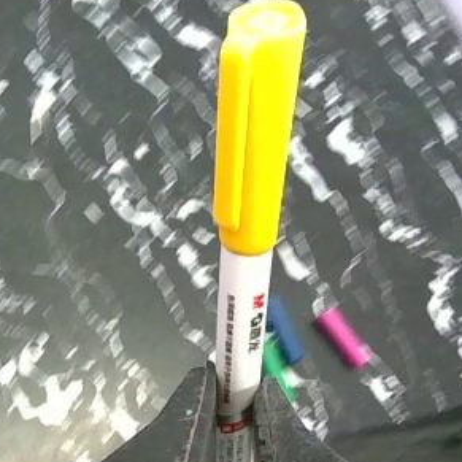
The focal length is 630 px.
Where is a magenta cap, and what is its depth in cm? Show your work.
Position in the image: (354, 351)
Edges: (324, 313), (364, 364)
Size in pixels = sqrt((364 - 324)^2 + (364 - 313)^2) = 65 px
Actual size ≈ 4.2 cm
Depth = focal length * actual size / size in pixels = 630 * 4.2 / 65 = 40.7 cm
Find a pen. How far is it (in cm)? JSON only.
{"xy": [265, 30], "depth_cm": 9.3}
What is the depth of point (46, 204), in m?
0.355
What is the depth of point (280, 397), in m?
0.128
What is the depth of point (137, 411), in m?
0.330
